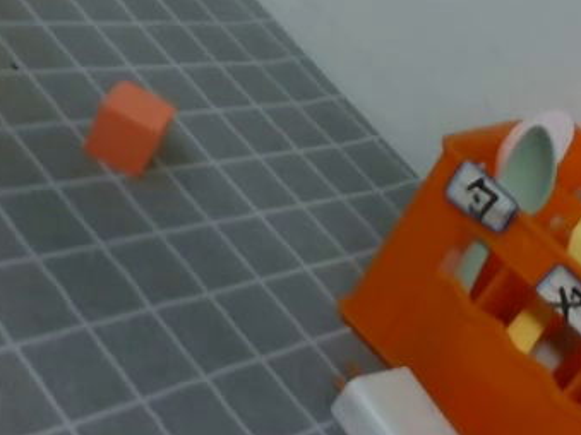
Question: how far away is the holder at x=549, y=387 from the spot at pixel x=571, y=161
Answer: roughly 16.3 cm

Question: What depth does the camera see the holder at x=549, y=387 at?
Answer: It's 53.1 cm away.

Question: Quick one: how much further out is the spot at pixel x=216, y=26 than the spot at pixel x=455, y=216?
Answer: Around 25.1 cm, I think.

Question: Range to the spot at pixel x=571, y=161?
Answer: Depth: 63.1 cm.

Question: Which lies at the greater depth: the spot at pixel x=453, y=244 or the spot at pixel x=55, y=423?
Answer: That would be the spot at pixel x=453, y=244.

Question: Say how far the spot at pixel x=453, y=244 is from the spot at pixel x=55, y=423.
Answer: 22.3 cm

Question: Estimate the camera's range to the spot at pixel x=180, y=417.
Answer: Maybe 49.3 cm.

Question: How far away does the spot at pixel x=417, y=341 sit from the point where this was shot?
Answer: 57.9 cm.

